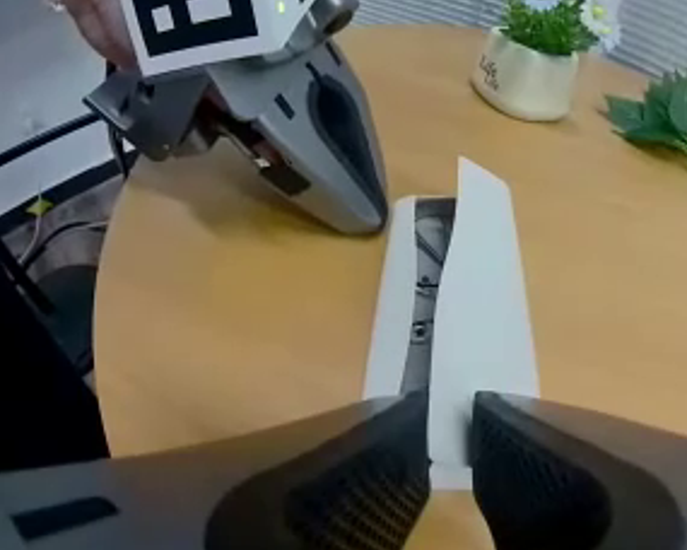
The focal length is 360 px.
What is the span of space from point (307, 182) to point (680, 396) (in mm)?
246

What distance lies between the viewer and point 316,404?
172 millimetres

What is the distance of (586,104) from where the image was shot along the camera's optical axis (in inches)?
15.43

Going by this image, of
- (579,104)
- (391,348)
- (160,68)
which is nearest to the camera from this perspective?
(160,68)

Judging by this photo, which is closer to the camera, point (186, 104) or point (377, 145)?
point (186, 104)

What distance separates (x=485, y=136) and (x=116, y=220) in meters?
0.323

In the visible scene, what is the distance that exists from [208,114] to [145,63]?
0.161 ft

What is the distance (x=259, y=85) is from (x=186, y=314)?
0.124 meters

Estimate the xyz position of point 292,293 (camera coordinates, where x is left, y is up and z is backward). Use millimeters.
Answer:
(28, -10, -210)

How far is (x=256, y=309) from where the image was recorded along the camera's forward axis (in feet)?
0.670

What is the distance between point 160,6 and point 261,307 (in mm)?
147

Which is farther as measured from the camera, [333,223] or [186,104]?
[333,223]

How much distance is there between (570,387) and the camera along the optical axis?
16.6 cm

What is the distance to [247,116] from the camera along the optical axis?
0.143 metres

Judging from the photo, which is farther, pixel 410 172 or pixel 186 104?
pixel 410 172

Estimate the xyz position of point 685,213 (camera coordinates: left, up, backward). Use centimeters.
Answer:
(-32.7, 4.9, -24.8)

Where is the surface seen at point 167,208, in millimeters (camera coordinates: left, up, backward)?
(125, 43, -254)

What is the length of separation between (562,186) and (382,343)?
0.737ft

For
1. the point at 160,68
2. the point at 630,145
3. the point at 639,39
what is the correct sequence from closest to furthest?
the point at 160,68, the point at 630,145, the point at 639,39

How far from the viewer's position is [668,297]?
19.3 cm

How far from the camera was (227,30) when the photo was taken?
100 millimetres

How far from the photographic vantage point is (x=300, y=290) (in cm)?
21.1

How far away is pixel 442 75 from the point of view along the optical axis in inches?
16.50
